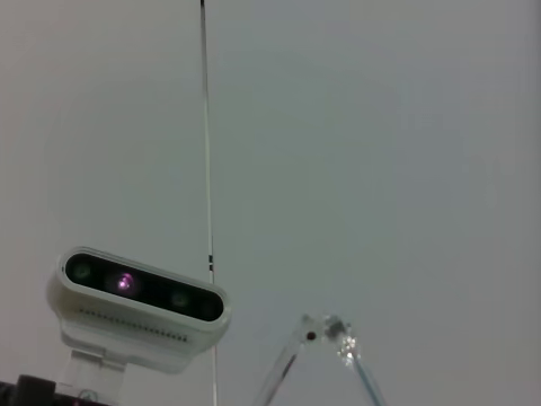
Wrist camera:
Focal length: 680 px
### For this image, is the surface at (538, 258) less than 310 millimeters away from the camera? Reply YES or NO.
NO

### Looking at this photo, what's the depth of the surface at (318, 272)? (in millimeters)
Its depth is about 650 millimeters.

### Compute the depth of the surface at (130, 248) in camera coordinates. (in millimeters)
The surface at (130, 248) sits about 640 millimeters away.

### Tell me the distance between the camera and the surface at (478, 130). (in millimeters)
Roughly 656 millimeters.

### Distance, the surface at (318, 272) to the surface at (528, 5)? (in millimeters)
321 millimeters

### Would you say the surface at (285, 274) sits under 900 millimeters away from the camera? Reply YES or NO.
YES

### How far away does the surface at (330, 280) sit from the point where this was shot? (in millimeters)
Its depth is about 651 millimeters.

